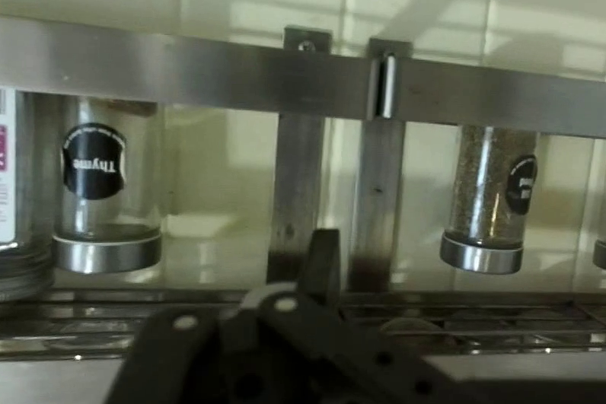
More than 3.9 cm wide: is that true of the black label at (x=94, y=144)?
no
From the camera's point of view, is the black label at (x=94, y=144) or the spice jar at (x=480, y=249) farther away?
the spice jar
